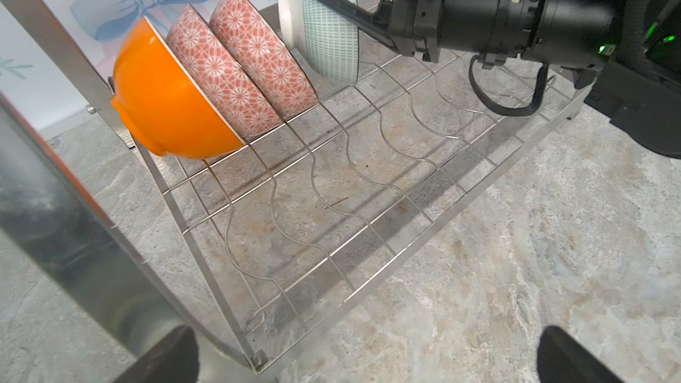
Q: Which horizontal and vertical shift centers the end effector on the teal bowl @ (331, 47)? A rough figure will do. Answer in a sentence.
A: 28 mm to the left and 26 mm up should do it.
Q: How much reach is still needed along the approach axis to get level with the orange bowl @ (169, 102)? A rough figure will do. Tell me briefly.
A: Around 169 mm to go.
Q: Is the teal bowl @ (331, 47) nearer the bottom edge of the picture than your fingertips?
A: No.
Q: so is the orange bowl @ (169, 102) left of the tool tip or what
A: yes
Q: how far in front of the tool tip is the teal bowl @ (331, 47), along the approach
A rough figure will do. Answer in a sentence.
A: I'd say 210 mm.
